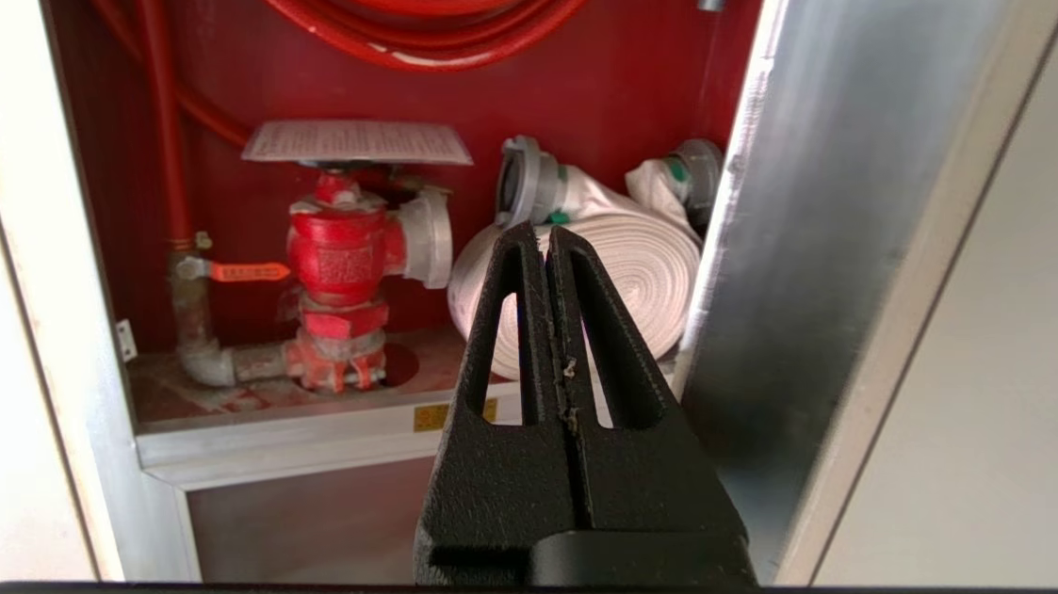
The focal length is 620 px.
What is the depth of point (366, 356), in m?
0.681
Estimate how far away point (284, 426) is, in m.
0.631
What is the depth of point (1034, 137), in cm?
46.9
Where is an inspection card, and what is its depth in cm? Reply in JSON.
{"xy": [356, 143], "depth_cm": 58.3}
